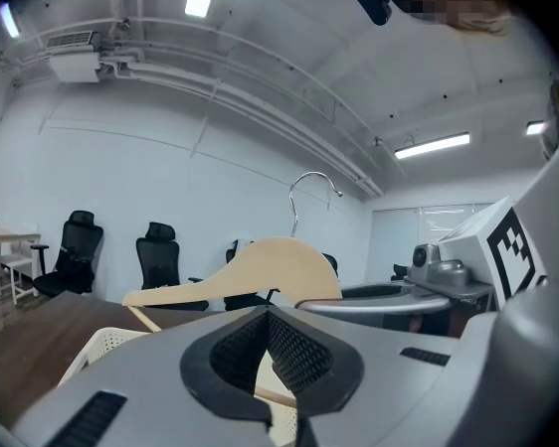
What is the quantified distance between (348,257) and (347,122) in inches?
108.94

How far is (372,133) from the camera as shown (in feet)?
6.41

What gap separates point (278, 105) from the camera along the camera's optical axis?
7.125 ft

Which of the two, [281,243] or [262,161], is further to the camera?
[262,161]

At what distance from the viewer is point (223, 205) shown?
1.83 meters

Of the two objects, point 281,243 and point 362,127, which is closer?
point 281,243

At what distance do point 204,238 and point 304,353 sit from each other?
6.118 feet

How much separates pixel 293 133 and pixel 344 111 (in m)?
1.42

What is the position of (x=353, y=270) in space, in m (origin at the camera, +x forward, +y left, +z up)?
(3.128, -1.669, -1.033)

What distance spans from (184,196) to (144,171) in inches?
23.16

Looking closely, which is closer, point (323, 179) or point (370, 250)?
point (323, 179)

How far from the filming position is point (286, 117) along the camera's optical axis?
1738 millimetres

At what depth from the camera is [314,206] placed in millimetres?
2656

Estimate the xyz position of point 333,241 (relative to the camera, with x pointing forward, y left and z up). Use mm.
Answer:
(2829, -1047, -347)

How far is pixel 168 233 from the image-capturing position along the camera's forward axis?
1.37 m

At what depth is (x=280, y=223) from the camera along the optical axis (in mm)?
2255

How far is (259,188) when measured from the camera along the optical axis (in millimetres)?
2113

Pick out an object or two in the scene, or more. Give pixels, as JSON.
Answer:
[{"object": "hanger", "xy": [274, 269]}]
